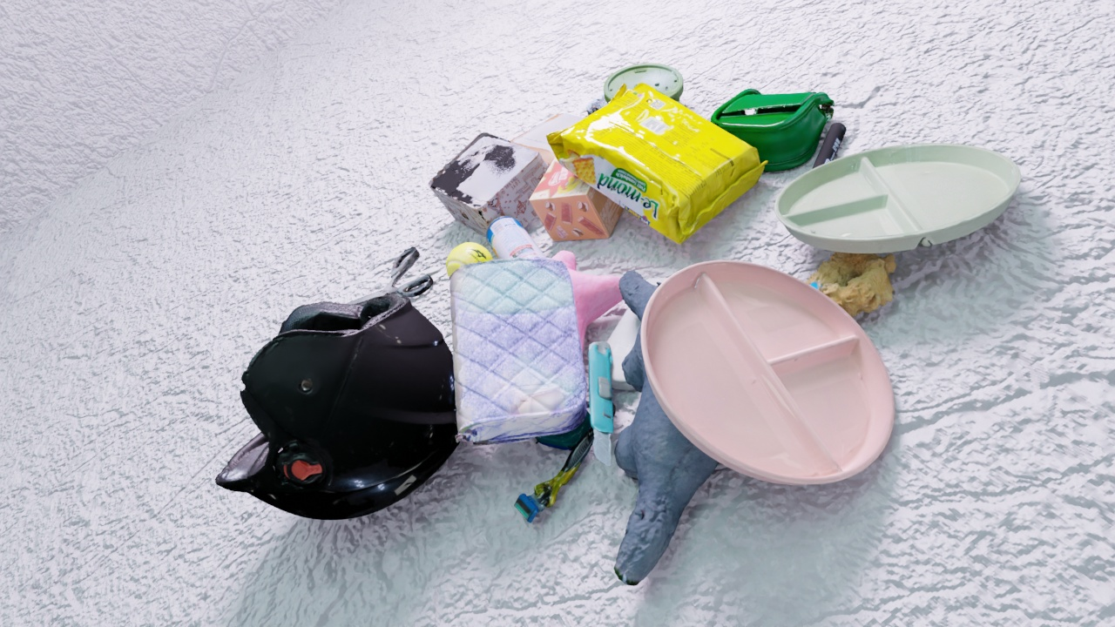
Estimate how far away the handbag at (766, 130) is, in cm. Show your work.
Edges: (710, 118), (830, 118)
True span across the view ≈ 15.2 cm
Span in pixels = 830 - 710 = 120 px
Focal length ≈ 800 px
Depth = focal length · true span / span in pixels = 800 · 15.2 / 120 = 101.3 cm
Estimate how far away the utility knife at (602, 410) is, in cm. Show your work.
Edges: (599, 341), (603, 463)
True span across the view ≈ 12.1 cm
Span in pixels = √((603 - 599)² + (463 - 341)²) = 122 px
Depth = focal length · true span / span in pixels = 800 · 12.1 / 122 = 79.3 cm
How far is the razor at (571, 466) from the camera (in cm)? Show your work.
Edges: (590, 416), (522, 514)
True span across the view ≈ 11.8 cm
Span in pixels = √((590 - 522)² + (514 - 416)²) = 119 px
Depth = focal length · true span / span in pixels = 800 · 11.8 / 119 = 79.3 cm
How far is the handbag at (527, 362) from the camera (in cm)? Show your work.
Edges: (518, 259), (518, 441)
True span across the view ≈ 19.0 cm
Span in pixels = 441 - 259 = 182 px
Depth = focal length · true span / span in pixels = 800 · 19.0 / 182 = 83.5 cm
